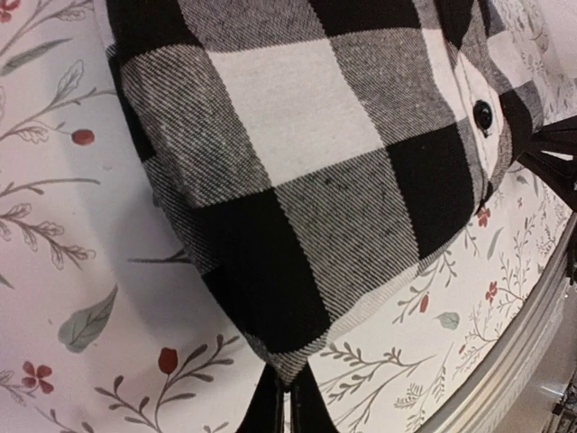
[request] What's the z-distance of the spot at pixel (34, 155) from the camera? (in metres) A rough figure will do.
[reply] 0.08 metres
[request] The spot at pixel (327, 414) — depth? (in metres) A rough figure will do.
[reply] 0.06 metres
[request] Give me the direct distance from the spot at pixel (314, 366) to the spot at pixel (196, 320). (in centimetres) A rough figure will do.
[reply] 6 centimetres
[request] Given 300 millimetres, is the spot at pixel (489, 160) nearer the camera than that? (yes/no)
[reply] yes
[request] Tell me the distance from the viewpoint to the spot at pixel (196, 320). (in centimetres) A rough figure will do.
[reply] 10 centimetres
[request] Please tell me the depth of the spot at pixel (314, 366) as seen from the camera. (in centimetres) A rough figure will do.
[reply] 13 centimetres
